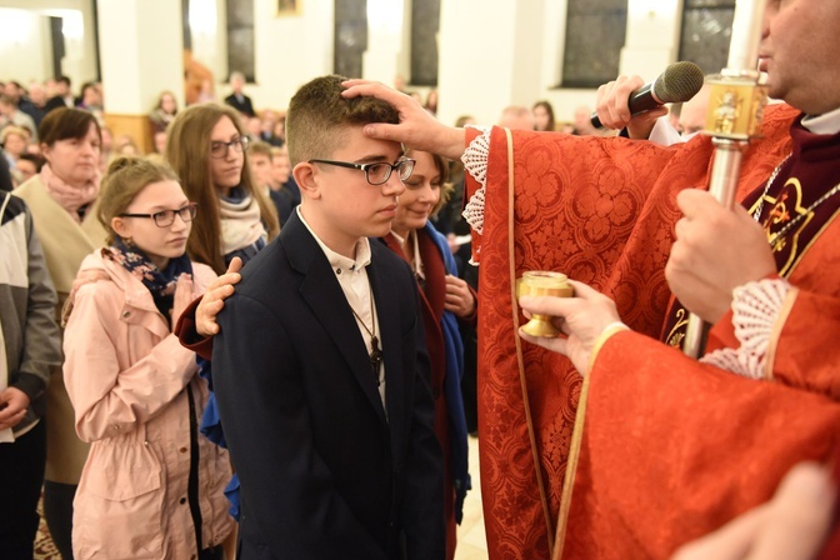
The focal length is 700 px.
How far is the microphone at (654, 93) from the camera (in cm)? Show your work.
Opposite edges: (597, 129), (696, 64)
Actual span across the line of sight ~ 24.8 cm
Apparent span = sqrt((696 - 597)**2 + (129 - 64)**2) = 118 px
Depth = focal length * actual span / apparent span = 700 * 24.8 / 118 = 147.1 cm
